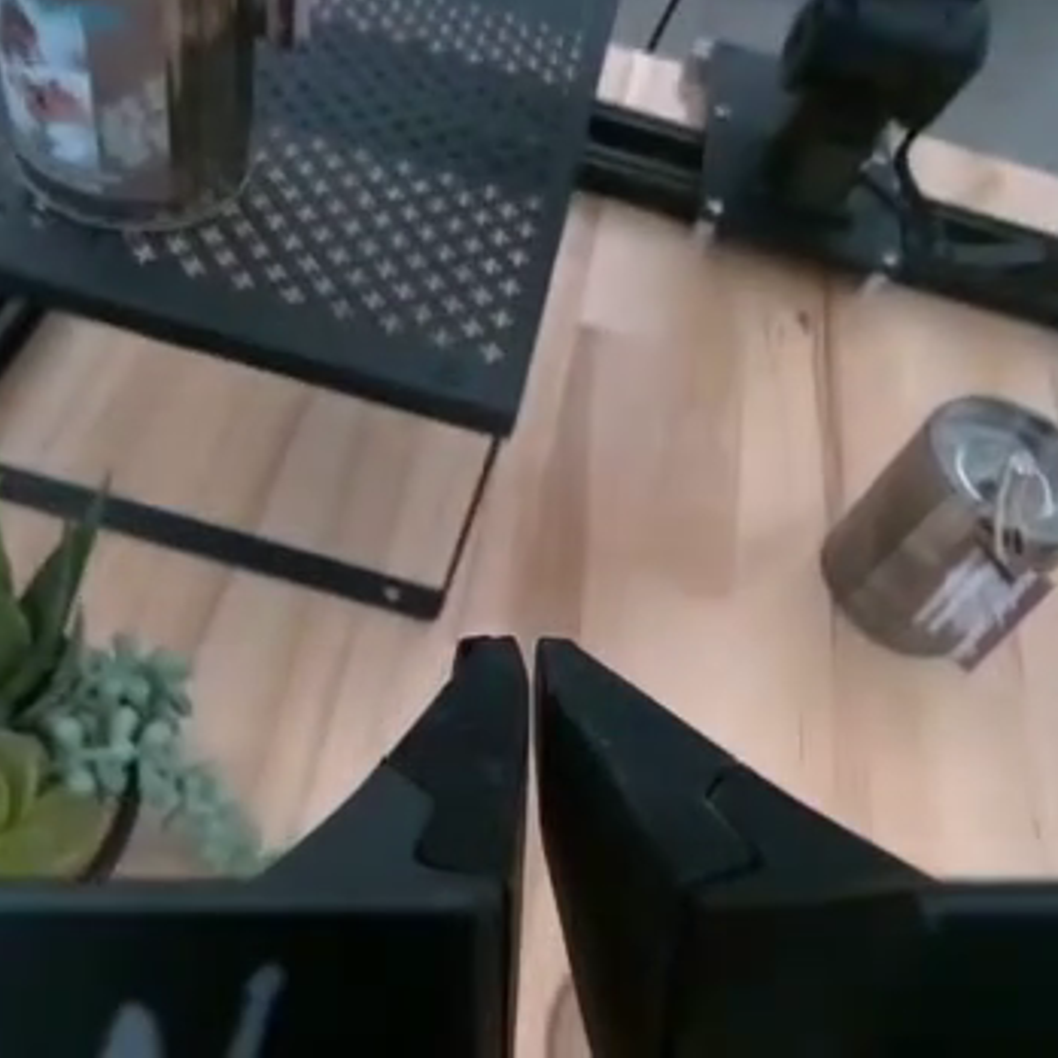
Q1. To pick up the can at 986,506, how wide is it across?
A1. 76 mm

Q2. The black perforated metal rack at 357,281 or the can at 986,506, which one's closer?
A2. the black perforated metal rack

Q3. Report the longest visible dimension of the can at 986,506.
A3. 112 mm

